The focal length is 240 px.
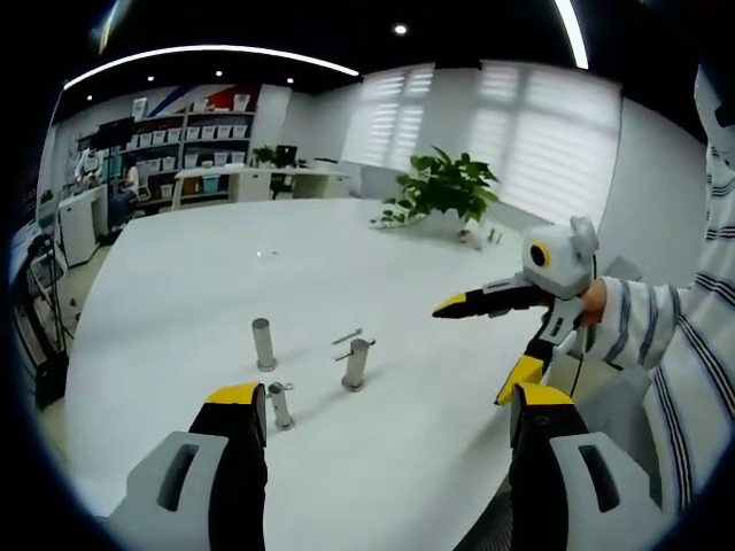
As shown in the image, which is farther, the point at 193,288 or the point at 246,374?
the point at 193,288

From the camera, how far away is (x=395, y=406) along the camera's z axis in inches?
9.76

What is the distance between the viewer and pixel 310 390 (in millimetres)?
243

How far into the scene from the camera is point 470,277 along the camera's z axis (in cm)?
63.8

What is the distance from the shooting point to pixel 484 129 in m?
2.15

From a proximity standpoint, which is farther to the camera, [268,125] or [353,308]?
[268,125]

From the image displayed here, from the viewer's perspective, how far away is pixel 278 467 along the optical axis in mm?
154

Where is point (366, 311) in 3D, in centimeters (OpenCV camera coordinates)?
(-2.8, 5.0, 40.2)

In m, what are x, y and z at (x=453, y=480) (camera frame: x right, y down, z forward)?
(0.067, 0.193, 0.171)

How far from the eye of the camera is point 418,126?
2.73m

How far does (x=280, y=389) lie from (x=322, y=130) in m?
5.30

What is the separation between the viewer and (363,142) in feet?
11.42

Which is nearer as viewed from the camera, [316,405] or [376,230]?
[316,405]

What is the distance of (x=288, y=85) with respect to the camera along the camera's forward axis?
370.6cm

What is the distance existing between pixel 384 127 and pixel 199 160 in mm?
3519

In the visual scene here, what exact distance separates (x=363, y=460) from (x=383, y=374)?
11.9 cm

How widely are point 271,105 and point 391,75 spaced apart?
268.0 centimetres
